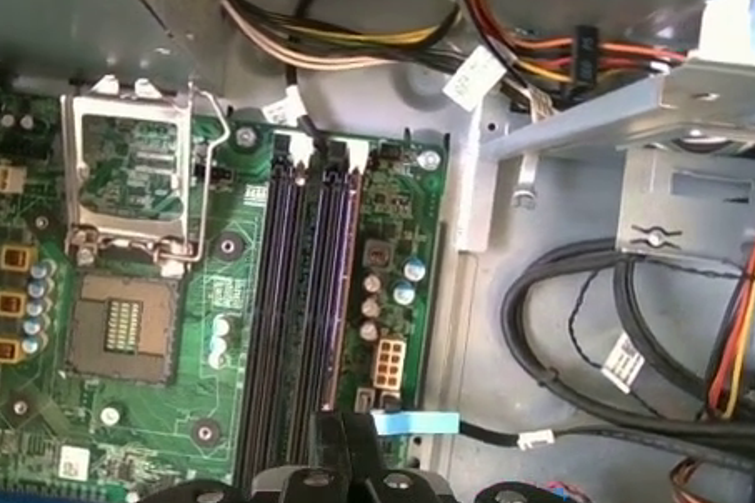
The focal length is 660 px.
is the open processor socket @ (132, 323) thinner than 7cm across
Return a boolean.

true

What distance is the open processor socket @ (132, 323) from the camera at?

around 26.2cm

